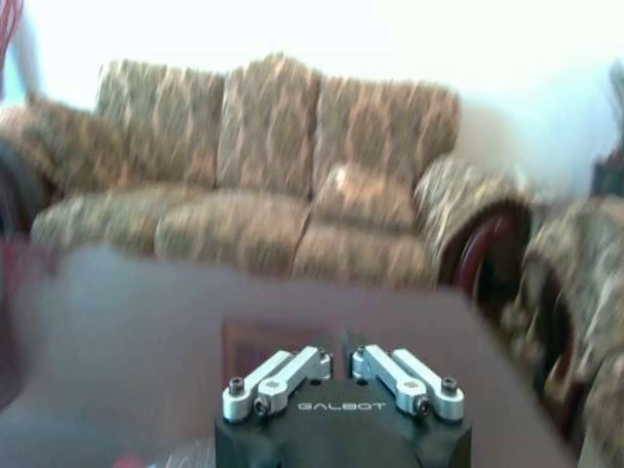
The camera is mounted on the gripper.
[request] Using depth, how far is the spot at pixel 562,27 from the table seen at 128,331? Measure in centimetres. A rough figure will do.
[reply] 234
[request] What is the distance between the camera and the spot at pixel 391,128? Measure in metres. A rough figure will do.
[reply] 1.65
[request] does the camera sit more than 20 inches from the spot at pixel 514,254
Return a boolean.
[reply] true
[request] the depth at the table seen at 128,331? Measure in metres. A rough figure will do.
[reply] 0.58
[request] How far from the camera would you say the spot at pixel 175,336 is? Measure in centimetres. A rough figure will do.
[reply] 58
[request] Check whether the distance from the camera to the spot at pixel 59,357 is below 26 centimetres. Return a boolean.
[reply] false
